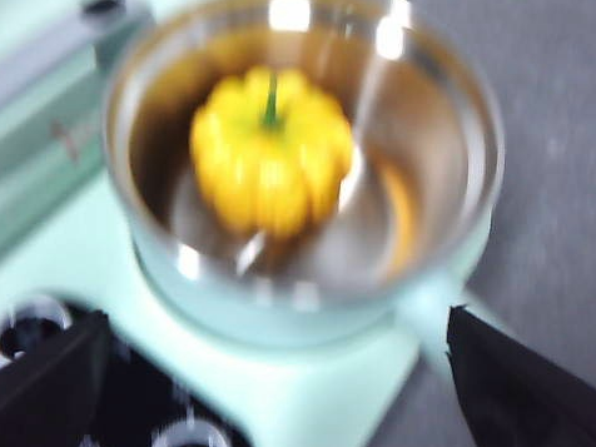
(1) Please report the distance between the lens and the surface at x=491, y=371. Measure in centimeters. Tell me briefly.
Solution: Estimated at 10.1 cm.
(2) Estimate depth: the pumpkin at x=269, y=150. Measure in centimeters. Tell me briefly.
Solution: Somewhere near 25.2 cm.
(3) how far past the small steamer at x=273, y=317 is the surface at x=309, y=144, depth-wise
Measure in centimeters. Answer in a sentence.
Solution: It's 5.0 cm farther away.
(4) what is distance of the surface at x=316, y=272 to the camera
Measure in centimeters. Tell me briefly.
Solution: Looks like 27.9 cm.
